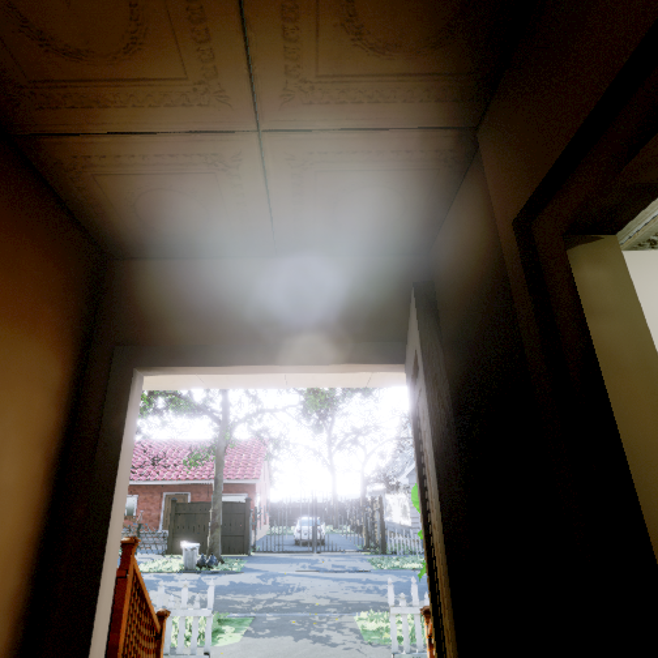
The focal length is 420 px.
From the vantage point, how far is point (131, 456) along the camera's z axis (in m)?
2.11

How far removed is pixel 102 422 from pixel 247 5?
188 centimetres

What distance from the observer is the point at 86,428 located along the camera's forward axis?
2041mm

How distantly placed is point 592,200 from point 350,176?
1.07 metres

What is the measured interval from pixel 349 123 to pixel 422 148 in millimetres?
342

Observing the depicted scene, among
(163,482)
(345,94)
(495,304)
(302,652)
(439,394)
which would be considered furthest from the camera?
(163,482)

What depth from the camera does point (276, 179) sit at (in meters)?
1.90

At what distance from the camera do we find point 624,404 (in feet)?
3.33

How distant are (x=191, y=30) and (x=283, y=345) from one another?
1.41 metres

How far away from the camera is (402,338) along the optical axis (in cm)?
230

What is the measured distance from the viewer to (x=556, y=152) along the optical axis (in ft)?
3.81

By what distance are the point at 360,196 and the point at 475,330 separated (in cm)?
83

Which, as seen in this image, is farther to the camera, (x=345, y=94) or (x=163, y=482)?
(x=163, y=482)

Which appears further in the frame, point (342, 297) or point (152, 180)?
point (342, 297)

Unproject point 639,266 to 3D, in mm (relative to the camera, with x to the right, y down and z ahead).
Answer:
(1796, -362, 2536)

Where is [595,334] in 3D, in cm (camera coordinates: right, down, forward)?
(66, 1, 108)

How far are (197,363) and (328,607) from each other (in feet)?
36.1

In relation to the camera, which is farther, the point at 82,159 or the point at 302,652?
the point at 302,652

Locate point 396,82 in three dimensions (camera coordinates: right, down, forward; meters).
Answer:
(0.23, -0.87, 1.49)

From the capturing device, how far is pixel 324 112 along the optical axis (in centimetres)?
159

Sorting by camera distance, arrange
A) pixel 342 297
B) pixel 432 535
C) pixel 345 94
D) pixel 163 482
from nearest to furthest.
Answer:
1. pixel 345 94
2. pixel 432 535
3. pixel 342 297
4. pixel 163 482

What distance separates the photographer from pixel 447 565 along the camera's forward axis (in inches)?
42.4

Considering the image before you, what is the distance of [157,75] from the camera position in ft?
4.62
